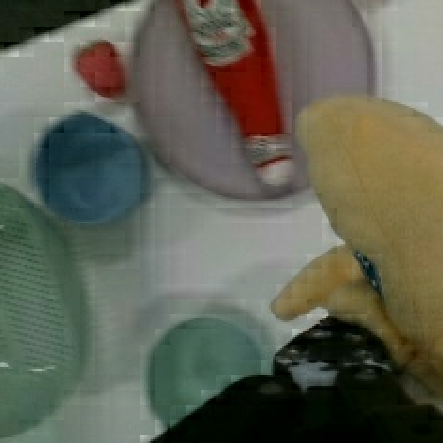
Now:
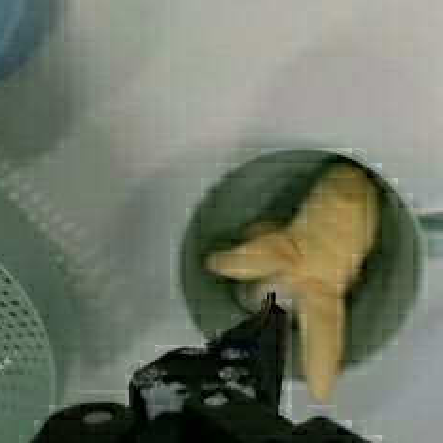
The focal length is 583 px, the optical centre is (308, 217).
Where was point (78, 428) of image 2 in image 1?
on the gripper
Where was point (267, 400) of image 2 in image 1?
on the gripper
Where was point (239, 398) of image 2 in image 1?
on the gripper
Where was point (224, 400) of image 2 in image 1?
on the gripper
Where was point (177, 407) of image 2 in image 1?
on the gripper
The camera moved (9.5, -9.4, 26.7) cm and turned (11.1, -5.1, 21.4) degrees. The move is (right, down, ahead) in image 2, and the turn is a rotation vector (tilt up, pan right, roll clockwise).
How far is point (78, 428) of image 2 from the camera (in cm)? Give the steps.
In image 1: it moves with the camera, so can't triangulate
Estimated depth: about 9.3 cm
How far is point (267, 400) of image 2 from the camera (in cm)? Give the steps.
In image 1: it moves with the camera, so can't triangulate
Estimated depth: about 11.6 cm
